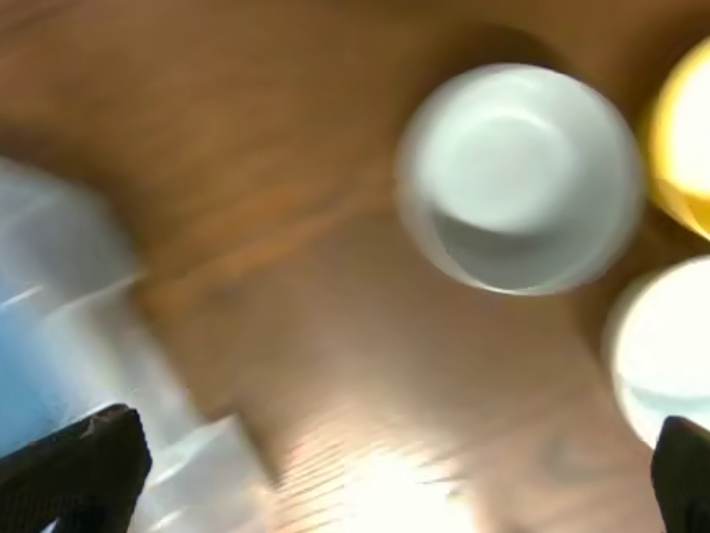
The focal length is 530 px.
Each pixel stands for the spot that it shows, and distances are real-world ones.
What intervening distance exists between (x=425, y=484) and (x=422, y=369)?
7.5 cm

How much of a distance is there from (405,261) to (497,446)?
0.133 m

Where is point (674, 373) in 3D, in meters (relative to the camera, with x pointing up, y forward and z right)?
(-0.068, 0.323, 0.203)

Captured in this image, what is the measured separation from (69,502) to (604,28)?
349 mm

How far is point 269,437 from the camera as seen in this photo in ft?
1.127

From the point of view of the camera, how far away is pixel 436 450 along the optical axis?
1.109ft

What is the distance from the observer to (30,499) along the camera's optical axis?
0.072 m

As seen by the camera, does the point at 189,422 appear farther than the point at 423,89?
Yes

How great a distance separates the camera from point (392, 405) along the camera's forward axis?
13.27 inches

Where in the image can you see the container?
[53,281]

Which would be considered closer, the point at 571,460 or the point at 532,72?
the point at 532,72

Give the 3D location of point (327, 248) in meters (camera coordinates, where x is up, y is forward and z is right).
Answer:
(0.011, 0.331, -0.016)

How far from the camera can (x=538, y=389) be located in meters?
0.331

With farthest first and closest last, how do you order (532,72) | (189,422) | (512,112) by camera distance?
(189,422) > (512,112) > (532,72)

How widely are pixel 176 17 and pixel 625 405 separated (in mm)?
364

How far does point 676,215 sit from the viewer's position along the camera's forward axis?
30.1cm

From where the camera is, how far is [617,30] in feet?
1.014

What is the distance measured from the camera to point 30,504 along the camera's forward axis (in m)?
0.072
